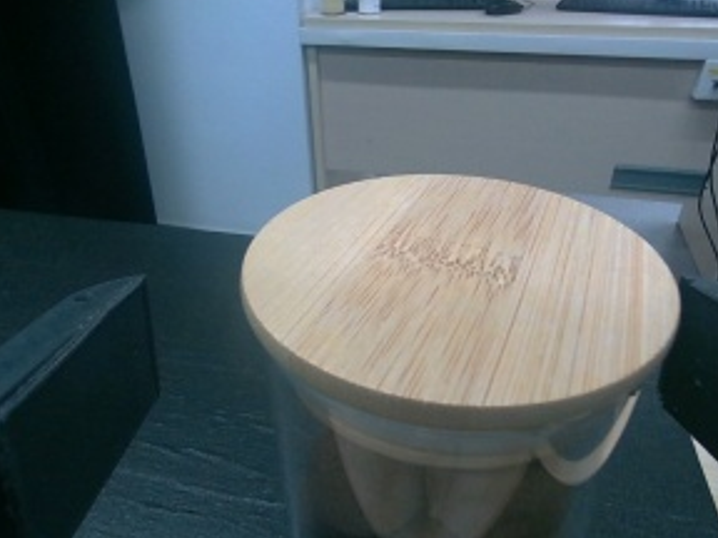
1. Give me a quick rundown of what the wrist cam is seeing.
A clear jar with a round wooden lid stands on a dark surface, with black gripper fingers on either side of it. Behind it there's a pale wall section and a beige panel under a light-coloured ledge with a few items on it.
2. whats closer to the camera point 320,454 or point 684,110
point 320,454
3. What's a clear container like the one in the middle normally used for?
Storing food or dry goods.
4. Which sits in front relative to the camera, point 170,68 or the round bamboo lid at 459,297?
the round bamboo lid at 459,297
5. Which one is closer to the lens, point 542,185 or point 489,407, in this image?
point 489,407
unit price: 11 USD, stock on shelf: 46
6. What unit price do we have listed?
The listed unit price is 11 USD.
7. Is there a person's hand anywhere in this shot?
No, there's no hand in view.
